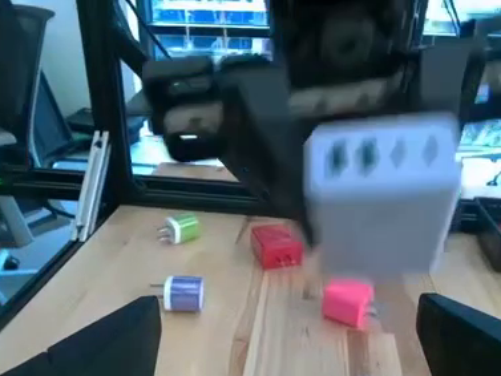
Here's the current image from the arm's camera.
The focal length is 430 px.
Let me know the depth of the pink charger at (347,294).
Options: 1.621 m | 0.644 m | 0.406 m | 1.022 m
0.406 m

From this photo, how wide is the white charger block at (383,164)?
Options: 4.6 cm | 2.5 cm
4.6 cm

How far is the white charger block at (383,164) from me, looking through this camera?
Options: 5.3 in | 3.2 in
5.3 in

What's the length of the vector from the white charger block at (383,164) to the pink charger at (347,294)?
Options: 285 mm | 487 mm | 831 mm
285 mm

